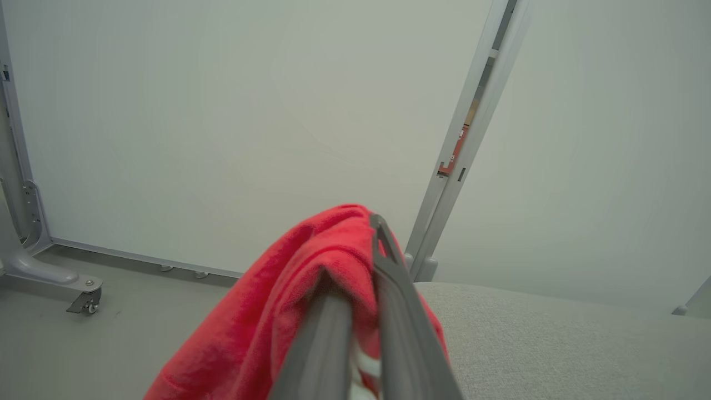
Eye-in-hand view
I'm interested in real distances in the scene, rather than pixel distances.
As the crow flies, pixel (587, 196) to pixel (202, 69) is 96.1 centimeters.
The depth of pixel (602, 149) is 63.9 centimeters.
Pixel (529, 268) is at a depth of 76.8 centimeters.
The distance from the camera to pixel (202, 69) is 54.3 centimeters.
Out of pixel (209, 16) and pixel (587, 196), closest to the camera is pixel (209, 16).
